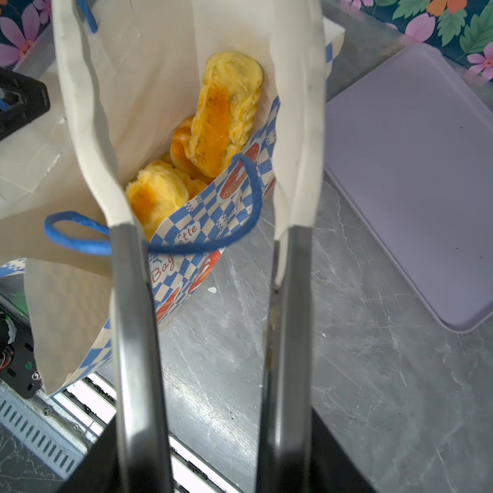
The golden pastry near x=221, y=127 less wide than 4 inches? Answer yes or no. -> Yes.
From the camera's point of view, which is nearer: the lilac tray or the golden pastry near x=221, y=127? -> golden pastry
